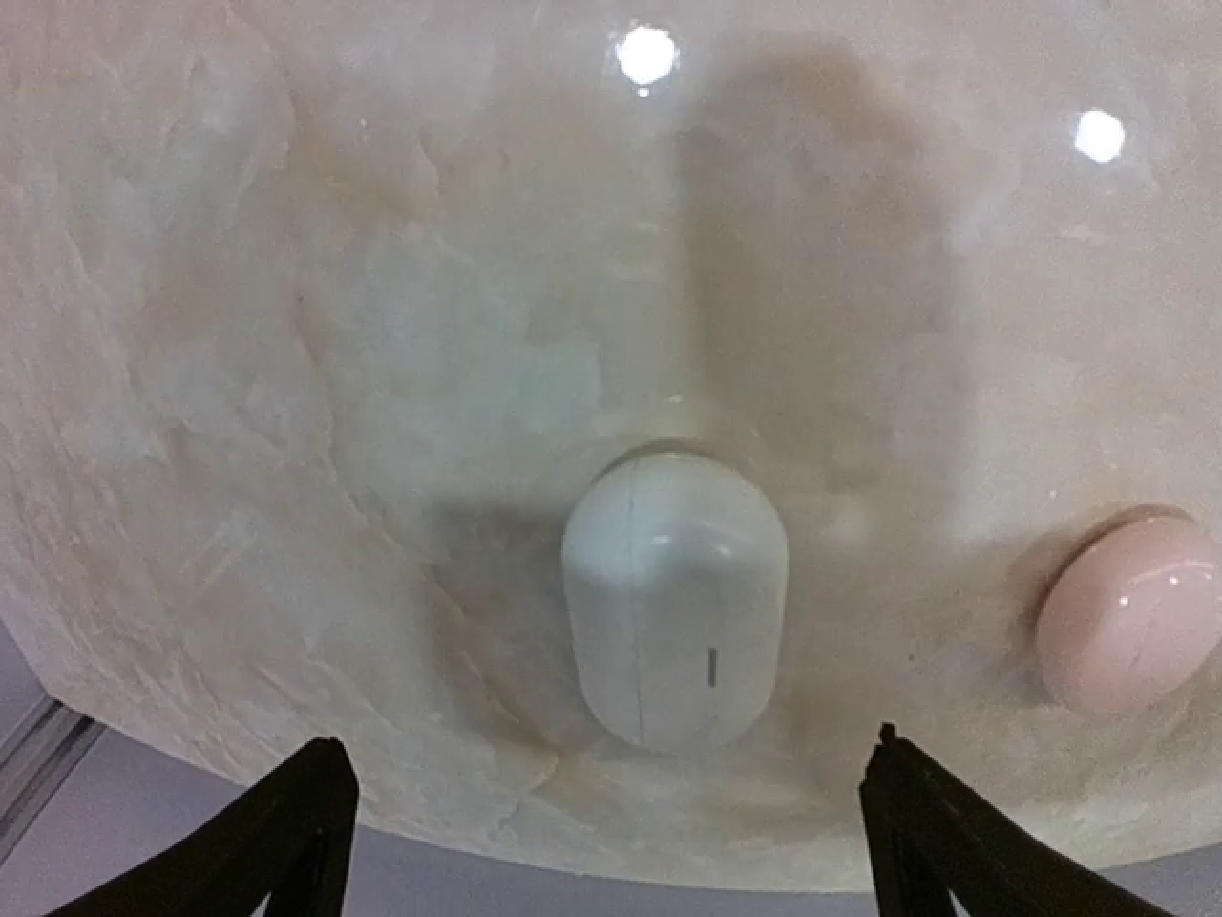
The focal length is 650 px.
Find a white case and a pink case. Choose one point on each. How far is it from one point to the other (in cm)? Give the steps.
White case: pixel (673, 598), depth: about 11.0 cm
Pink case: pixel (1127, 612), depth: about 9.9 cm
Offset in the image plane: about 9.4 cm
Depth offset = 11.0 - 9.9 = 1.1 cm
Total distance = sqrt(offset in the image plane^2 + depth offset^2) = sqrt(9.4^2 + 1.1^2) = 9.5 cm
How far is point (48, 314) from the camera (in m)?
0.127
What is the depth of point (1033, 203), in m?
0.084
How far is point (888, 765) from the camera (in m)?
0.090
